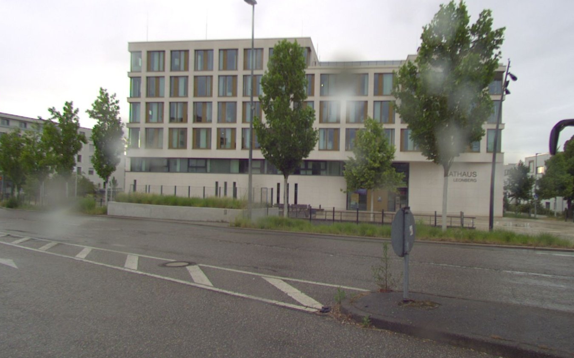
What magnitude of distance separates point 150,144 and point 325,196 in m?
23.8

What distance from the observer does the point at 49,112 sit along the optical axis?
95.0ft

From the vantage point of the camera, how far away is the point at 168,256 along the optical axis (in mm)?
10023

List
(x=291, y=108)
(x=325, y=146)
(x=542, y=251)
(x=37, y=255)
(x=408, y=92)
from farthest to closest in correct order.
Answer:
(x=325, y=146) > (x=291, y=108) > (x=408, y=92) > (x=542, y=251) > (x=37, y=255)

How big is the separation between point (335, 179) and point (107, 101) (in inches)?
1270

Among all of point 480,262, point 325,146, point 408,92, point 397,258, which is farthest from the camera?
point 325,146

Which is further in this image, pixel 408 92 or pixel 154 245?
pixel 408 92

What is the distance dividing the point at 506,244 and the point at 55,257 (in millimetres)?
11751

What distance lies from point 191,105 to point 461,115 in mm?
45082

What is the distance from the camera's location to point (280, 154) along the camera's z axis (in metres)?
17.9

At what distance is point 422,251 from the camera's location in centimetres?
1065

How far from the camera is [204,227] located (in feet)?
60.9

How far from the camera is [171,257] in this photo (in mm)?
9923

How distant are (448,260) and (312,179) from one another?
43.7 meters

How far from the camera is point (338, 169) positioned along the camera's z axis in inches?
2138

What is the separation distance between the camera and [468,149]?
50.2 feet

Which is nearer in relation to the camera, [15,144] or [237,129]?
[15,144]

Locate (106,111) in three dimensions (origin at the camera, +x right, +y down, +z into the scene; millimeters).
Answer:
(-11006, -4008, 26310)

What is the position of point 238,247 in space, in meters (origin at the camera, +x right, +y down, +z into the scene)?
(-1.35, 1.86, 11.77)

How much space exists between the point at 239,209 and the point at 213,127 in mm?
35784

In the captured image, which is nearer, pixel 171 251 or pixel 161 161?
pixel 171 251

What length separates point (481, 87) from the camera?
46.8ft

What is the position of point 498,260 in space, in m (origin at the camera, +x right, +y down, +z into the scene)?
(4.70, 1.75, 9.23)
